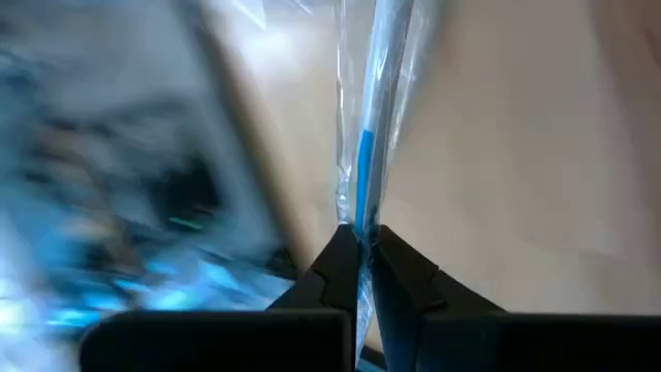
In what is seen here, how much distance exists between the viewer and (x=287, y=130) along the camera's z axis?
12.99 inches

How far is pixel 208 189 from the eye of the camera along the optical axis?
0.406 meters

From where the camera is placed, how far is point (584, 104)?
15.7cm

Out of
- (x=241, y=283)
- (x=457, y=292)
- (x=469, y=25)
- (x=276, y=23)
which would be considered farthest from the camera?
(x=241, y=283)

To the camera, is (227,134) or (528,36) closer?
(528,36)

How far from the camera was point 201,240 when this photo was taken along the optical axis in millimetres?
416

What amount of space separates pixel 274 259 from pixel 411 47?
305mm

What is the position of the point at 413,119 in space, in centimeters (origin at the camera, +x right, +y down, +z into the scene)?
(5.4, -4.7, 22.5)

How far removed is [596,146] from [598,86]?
0.093 feet

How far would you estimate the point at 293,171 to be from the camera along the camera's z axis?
350 mm

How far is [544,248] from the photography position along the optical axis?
198 millimetres

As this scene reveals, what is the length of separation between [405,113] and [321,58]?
0.278 ft

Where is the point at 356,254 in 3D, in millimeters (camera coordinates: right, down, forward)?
(6, 16, 83)

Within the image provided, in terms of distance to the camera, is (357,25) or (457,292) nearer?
(457,292)

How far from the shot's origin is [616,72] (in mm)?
145

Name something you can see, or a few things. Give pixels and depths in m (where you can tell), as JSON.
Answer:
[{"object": "clear-wrapped blue toothbrush", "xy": [364, 155]}, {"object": "blue handle", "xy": [360, 223], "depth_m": 0.101}]

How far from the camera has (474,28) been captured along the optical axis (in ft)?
0.580

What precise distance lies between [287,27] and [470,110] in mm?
166
